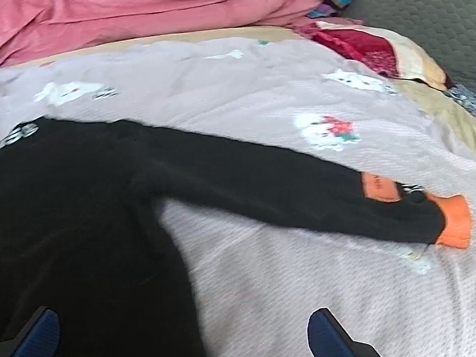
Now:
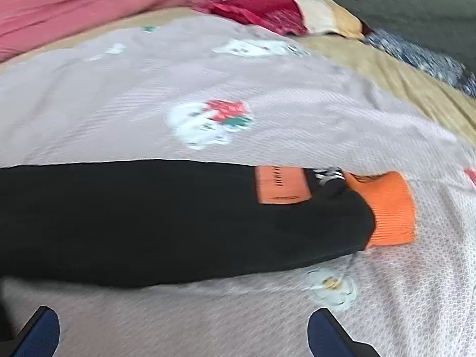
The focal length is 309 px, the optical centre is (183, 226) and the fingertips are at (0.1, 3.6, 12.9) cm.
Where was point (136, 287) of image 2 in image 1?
[285, 227]
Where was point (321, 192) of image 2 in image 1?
[408, 197]
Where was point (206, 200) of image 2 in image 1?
[328, 185]
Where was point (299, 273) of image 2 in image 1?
[393, 244]
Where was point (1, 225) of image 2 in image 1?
[164, 164]
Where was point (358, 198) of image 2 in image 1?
[435, 205]
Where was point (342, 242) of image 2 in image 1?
[421, 232]
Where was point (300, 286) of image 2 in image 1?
[394, 252]
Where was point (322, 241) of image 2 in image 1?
[407, 228]
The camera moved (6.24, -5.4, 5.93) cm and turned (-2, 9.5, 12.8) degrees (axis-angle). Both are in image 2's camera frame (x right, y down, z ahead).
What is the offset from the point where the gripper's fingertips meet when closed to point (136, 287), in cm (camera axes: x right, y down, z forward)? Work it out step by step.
Same point in image 1: (285, 227)
Lens distortion: small
With the camera's turn undone = (285, 227) rotated by (2, -9.5, -12.8) degrees = (228, 200)
Disparity in x = 228 - 136 = 92 px
Pixels from centre = 228 - 183 = 45 px
Depth = (focal length × move right - pixels from centre × move ahead) / disparity = (309 × 6.24 - 45 × 5.93) / 92 = (1928.16 - 266.85) / 92 = 1661.31 / 92 = 18.1 cm
Right of the camera = (x - centre x) × depth / focal length = (136 - 183) × 18.1 / 309 = -2.8 cm
Down from the camera = (y - centre y) × depth / focal length = (287 - 226) × 18.1 / 309 = 3.6 cm
From the fingertips = (right, down, depth) - fingertips = (-2.8, 3.6, 18.1) - (0.1, 3.6, 12.9) = (-2.9, 0.0, 5.2) cm
Would closing now pinch that exact spot? no
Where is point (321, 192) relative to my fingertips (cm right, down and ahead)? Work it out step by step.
Same point in image 1: (408, 197)
Lens distortion: too large to triangulate
Estimated depth ≈ 21.1 cm
Right of the camera ≈ 10.2 cm
Down from the camera ≈ -2.5 cm
From the fingertips = (right, down, depth) - fingertips = (10.2, -2.5, 21.1) - (0.1, 3.6, 12.9) = (10.1, -6.1, 8.2) cm
Would closing now pinch that exact spot? no
